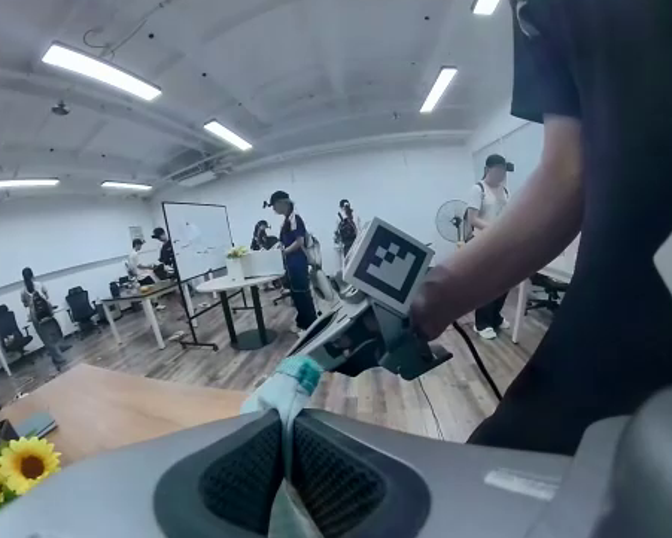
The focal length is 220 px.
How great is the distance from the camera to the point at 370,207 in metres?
4.669

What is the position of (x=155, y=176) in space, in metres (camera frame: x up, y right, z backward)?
(2.502, -4.338, -4.367)

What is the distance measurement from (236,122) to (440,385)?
5.030 m

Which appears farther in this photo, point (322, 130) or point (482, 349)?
point (322, 130)

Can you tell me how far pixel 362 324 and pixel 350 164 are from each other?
499.9 cm

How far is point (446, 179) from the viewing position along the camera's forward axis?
14.555 ft

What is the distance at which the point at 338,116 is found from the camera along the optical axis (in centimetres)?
405.5

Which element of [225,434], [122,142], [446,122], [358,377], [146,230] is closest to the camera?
[225,434]

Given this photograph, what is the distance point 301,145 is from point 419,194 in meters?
2.626

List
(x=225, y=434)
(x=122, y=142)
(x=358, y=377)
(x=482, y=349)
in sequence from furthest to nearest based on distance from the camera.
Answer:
(x=122, y=142) > (x=482, y=349) > (x=358, y=377) > (x=225, y=434)

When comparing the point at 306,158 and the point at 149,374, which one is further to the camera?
the point at 306,158

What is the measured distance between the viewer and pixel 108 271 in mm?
3654

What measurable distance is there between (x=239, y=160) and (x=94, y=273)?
4314mm

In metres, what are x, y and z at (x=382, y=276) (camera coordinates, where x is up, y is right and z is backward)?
(-0.006, 0.040, -0.197)

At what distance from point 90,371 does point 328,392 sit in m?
1.408

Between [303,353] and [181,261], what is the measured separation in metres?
2.587

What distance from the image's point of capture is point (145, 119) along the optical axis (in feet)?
8.067

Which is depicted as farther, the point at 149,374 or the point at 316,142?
the point at 316,142

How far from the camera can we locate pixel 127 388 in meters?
0.420

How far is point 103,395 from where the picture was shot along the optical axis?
36.8 cm

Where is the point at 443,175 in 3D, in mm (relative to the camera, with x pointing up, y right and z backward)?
(1913, 2206, -4439)

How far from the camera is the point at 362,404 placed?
1318 mm

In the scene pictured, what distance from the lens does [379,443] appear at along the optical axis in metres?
0.067
